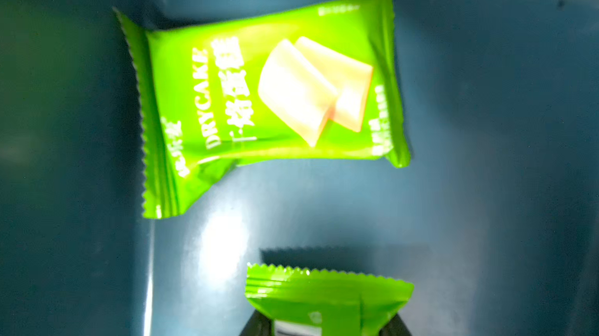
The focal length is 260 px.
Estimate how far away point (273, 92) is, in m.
0.075
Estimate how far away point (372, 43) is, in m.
0.078
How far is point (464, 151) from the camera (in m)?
0.095
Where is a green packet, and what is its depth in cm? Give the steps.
Pixel: (277, 86)
Edge pixels: (141, 114), (396, 80)
Size in the image = sqrt((396 - 141)**2 + (114 - 80)**2) = 257 px
Physical size ~ 7.7 cm
Distance from the camera = focal length * physical size / size in the image = 260 * 7.7 / 257 = 7.8 cm
